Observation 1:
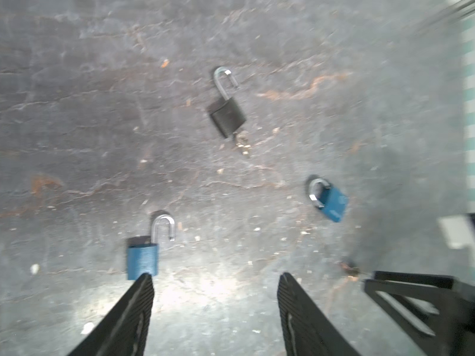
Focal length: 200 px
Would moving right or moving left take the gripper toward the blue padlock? Right.
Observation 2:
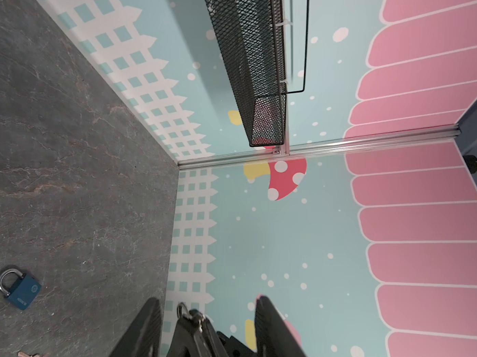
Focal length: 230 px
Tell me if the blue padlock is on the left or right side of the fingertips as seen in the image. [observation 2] Left.
